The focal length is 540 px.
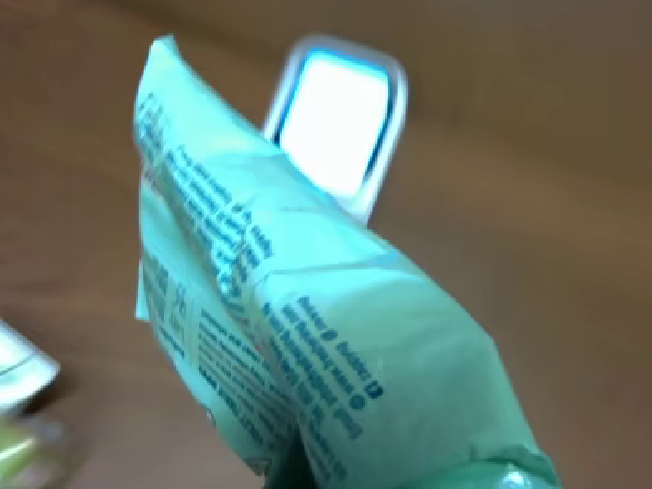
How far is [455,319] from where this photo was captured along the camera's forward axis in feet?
0.247

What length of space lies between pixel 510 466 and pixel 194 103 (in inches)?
3.24

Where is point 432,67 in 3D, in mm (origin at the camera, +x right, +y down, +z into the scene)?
(86, -143, 429)

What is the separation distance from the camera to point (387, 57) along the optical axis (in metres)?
0.435

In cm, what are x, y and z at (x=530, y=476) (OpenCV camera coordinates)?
(2.6, 2.9, 6.6)

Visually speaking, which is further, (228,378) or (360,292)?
(228,378)

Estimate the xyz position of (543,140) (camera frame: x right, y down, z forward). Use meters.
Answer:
(0.184, -0.088, 0.442)

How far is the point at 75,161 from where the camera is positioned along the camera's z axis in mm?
431

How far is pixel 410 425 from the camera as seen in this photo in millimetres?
66

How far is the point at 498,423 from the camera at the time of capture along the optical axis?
0.067 metres

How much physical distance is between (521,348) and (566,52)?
22.8 centimetres

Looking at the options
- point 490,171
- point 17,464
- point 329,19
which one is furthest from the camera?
point 490,171

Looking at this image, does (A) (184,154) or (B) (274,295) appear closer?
(B) (274,295)

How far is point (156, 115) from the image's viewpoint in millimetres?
105

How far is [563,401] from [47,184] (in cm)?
42.3

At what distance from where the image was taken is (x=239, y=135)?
10.1cm

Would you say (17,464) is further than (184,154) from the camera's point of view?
Yes

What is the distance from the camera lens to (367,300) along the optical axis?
75 mm

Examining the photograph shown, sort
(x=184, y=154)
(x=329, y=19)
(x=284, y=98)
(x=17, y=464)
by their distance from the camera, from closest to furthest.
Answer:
(x=184, y=154)
(x=17, y=464)
(x=284, y=98)
(x=329, y=19)

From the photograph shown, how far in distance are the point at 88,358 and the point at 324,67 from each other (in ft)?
0.846

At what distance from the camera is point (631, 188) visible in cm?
44.5

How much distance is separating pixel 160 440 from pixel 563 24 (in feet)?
1.306

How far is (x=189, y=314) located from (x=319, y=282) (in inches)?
1.66
